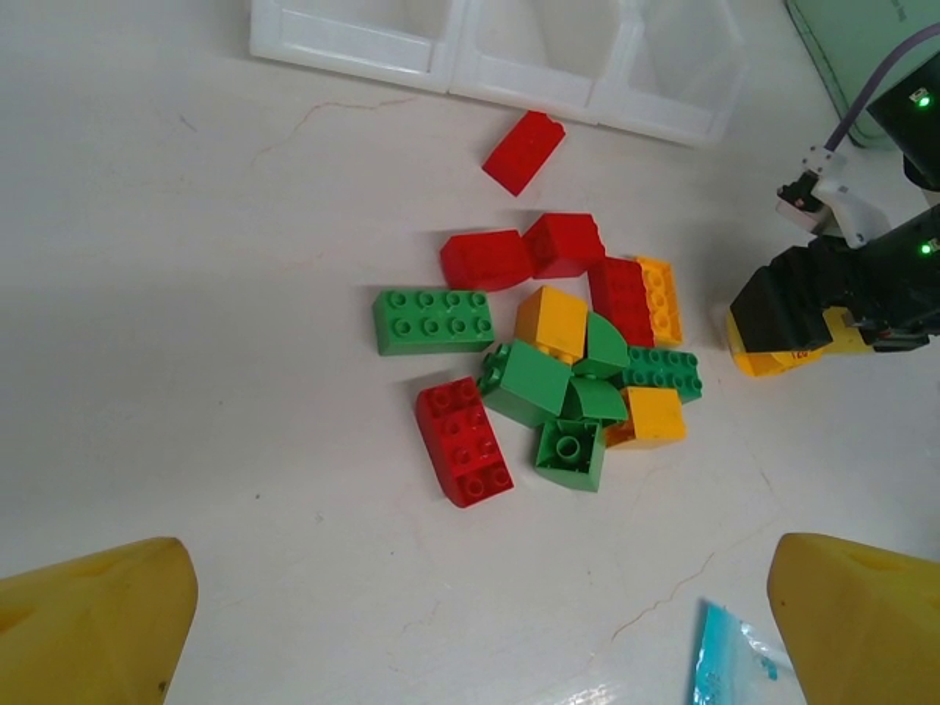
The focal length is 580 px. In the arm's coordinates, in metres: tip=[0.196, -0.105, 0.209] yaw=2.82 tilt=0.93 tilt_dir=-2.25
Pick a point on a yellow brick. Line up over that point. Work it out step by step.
Yellow brick: at (552, 316)
Spot straight below the gripper: (294, 585)
Error right in the image ≈ 0.125 m
Error up in the image ≈ 0.145 m
Image right, in the arm's axes = (cos(yaw), sin(yaw)) = (cos(2.82), sin(2.82)) = (-0.949, 0.316)
Image up, in the arm's axes = (-sin(yaw), cos(yaw)) = (-0.316, -0.949)
Move = error right * image right + error up * image up = 0.125 * (-0.949, 0.316) + 0.145 * (-0.316, -0.949) = (-0.164, -0.098) m
Goal = tip + move = (0.196, -0.105) + (-0.164, -0.098) = (0.032, -0.203) m
Length of the move = sqrt((-0.164)^2 + (-0.098)^2) = 0.191 m
Lined up to begin with (within 0.02 m)? 0.191 >= 0.02, so no
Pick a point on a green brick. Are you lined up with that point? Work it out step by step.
Green brick: at (419, 322)
Spot straight below the gripper: (294, 585)
Error right in the image ≈ 0.047 m
Error up in the image ≈ 0.131 m
Image right, in the arm's axes = (cos(yaw), sin(yaw)) = (cos(2.82), sin(2.82)) = (-0.949, 0.316)
Image up, in the arm's axes = (-sin(yaw), cos(yaw)) = (-0.316, -0.949)
Move = error right * image right + error up * image up = 0.047 * (-0.949, 0.316) + 0.131 * (-0.316, -0.949) = (-0.086, -0.109) m
Goal = tip + move = (0.196, -0.105) + (-0.086, -0.109) = (0.110, -0.214) m
Length of the move = sqrt((-0.086)^2 + (-0.109)^2) = 0.139 m
Lined up (within 0.02 m)? 0.139 >= 0.02, so no
